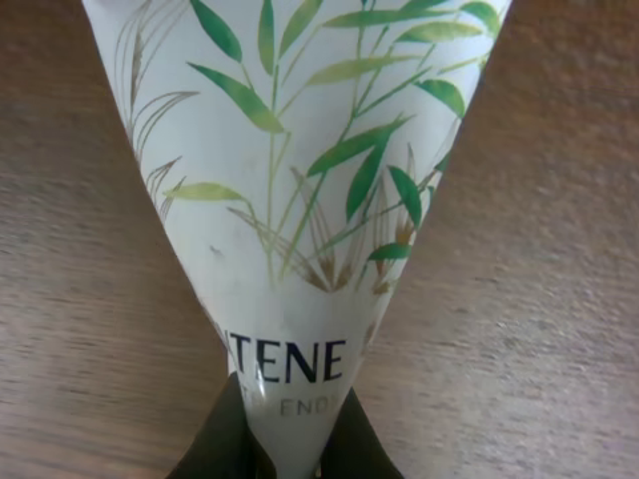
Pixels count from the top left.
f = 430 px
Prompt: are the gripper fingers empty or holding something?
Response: holding something

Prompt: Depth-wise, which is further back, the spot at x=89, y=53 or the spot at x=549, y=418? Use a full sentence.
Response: Of the spot at x=89, y=53 and the spot at x=549, y=418, the more distant from the viewpoint is the spot at x=549, y=418.

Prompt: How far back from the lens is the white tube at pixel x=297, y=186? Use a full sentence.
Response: In this image, the depth of the white tube at pixel x=297, y=186 is roughly 68 millimeters.

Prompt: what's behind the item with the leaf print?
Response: a brown wood-grain surface

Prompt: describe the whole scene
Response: A white tube-like item printed with green leaves and brown grasses is pinched at its narrow end by two dark gripper fingers. Dark lettering reading "TENE" shows near the grip, with fainter "END" below it. Behind it is a plain brown wood-grain surface with nothing else on it in view.

